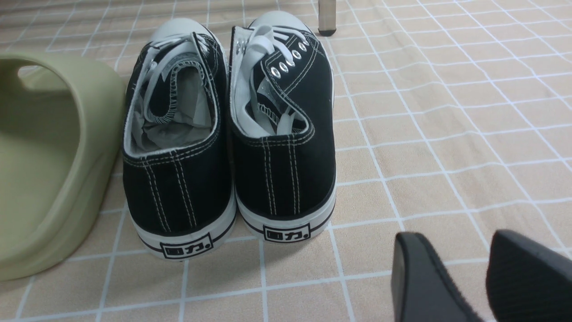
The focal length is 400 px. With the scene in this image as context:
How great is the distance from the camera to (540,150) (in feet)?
1.053

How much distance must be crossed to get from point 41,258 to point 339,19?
423mm

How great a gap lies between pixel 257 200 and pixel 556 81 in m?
0.328

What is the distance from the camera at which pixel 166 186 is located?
0.741 ft

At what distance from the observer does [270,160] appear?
228mm

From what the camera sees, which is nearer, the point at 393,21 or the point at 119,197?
the point at 119,197

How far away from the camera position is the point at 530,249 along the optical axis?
0.103 m

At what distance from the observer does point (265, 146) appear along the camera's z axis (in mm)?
223

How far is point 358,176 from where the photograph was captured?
0.312 metres

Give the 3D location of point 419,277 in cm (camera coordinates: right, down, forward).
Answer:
(3.0, 2.5, 9.0)

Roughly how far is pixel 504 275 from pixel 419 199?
18.4cm

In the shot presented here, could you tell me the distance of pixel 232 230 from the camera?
281 mm

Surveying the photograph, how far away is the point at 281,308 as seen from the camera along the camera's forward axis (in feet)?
0.781

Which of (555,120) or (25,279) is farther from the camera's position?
(555,120)

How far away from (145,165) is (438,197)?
20.1 cm

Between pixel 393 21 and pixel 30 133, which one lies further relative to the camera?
pixel 393 21

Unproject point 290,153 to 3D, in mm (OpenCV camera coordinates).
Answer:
(2, -6, 225)

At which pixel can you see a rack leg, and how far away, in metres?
(326, 18), 0.479 metres
